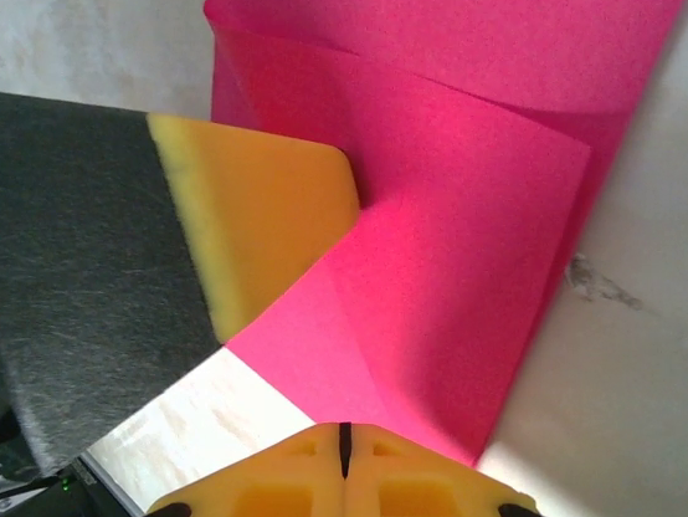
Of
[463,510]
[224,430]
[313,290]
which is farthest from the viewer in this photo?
[224,430]

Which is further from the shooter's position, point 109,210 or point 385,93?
point 385,93

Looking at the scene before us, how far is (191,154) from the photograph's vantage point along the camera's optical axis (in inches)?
2.72

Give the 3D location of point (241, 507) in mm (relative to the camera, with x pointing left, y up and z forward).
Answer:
(14, -35, 68)

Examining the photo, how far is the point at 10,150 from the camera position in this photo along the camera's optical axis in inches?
2.45

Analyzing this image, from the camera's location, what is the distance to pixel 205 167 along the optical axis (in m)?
0.07

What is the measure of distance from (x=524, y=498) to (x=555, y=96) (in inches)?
2.19

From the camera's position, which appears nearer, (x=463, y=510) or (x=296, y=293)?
(x=463, y=510)

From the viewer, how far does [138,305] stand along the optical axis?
7.0 centimetres

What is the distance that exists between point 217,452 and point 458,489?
0.15 meters

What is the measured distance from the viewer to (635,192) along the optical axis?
0.215 feet

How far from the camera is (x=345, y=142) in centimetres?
9.9

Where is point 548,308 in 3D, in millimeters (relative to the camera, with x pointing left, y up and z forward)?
(-33, -8, 79)

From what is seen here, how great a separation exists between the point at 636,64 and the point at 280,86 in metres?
0.07

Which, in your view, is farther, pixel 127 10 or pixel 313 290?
pixel 127 10

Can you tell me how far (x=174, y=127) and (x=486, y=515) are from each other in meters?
0.07

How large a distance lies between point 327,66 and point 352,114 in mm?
11

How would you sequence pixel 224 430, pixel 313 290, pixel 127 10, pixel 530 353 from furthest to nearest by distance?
pixel 224 430
pixel 127 10
pixel 313 290
pixel 530 353

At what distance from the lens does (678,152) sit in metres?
0.06

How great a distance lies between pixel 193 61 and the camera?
0.13 metres

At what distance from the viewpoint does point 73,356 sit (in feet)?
0.22

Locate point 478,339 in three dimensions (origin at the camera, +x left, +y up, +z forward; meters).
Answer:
(-0.025, -0.015, 0.090)

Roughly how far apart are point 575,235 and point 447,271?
0.02m
